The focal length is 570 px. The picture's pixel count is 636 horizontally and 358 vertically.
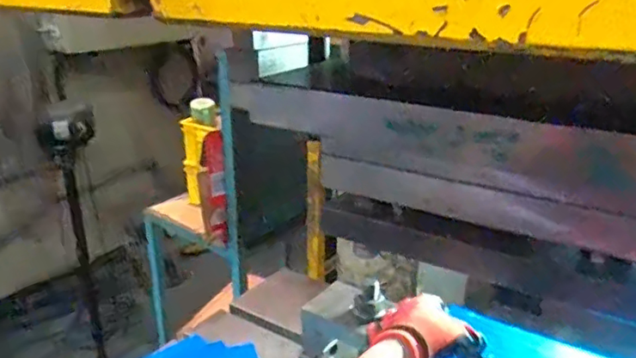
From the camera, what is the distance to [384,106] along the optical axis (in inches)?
12.58

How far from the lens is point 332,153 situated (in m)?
0.364

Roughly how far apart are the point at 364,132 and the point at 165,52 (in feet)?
8.270

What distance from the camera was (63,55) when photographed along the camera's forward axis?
2342mm

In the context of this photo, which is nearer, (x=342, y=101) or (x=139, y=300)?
(x=342, y=101)

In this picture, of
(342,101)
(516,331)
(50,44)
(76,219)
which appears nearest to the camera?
(342,101)

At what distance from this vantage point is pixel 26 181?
2.316 metres

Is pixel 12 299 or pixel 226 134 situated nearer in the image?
pixel 226 134

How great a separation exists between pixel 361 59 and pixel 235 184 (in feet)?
3.348

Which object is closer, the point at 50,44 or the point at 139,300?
the point at 50,44

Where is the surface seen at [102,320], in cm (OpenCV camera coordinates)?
(-101.3, 66.5, 266.6)

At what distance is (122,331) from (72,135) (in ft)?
3.580

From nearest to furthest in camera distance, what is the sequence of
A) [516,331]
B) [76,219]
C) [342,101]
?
[342,101] < [516,331] < [76,219]

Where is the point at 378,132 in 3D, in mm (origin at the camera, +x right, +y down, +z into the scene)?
(36, -28, 334)

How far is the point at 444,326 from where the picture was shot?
50.8 cm

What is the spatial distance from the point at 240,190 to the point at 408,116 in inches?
41.92

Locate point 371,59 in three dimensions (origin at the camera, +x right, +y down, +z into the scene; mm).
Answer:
(32, -71, 338)

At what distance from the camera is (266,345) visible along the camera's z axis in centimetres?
92.6

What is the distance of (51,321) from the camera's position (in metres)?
2.563

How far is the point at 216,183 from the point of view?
1343 millimetres

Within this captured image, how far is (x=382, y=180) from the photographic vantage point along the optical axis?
357 mm

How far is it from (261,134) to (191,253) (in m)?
1.625

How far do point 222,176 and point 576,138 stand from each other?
43.96 inches
